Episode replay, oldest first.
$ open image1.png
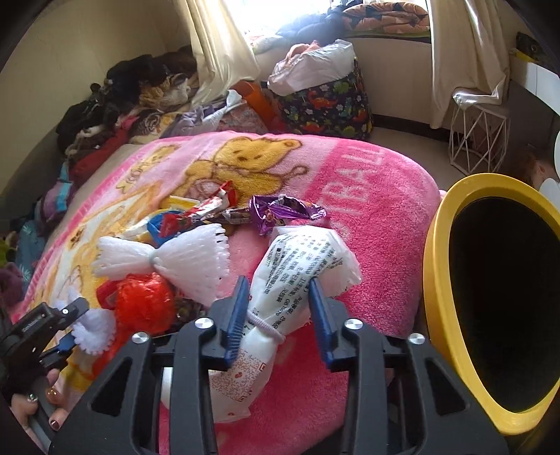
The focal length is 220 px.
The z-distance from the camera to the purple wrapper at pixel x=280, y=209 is 19cm.
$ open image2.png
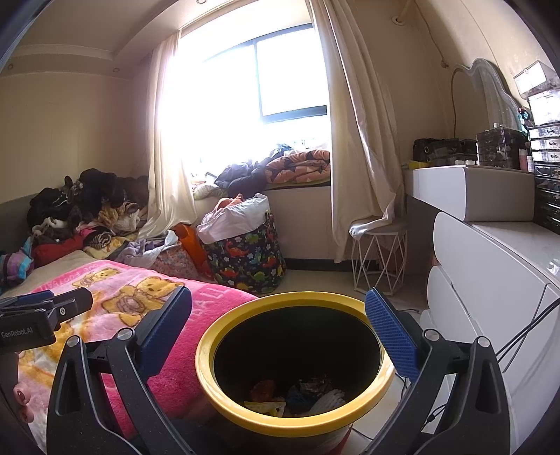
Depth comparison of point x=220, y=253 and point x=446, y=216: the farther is point x=220, y=253.
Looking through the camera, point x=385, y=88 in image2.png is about 104cm away.
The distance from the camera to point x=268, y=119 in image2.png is 217cm.
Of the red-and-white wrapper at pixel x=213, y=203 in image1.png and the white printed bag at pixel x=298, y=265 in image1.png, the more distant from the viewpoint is the red-and-white wrapper.
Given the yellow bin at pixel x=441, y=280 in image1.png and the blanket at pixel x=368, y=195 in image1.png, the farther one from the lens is the blanket.
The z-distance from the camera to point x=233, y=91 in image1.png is 123cm.
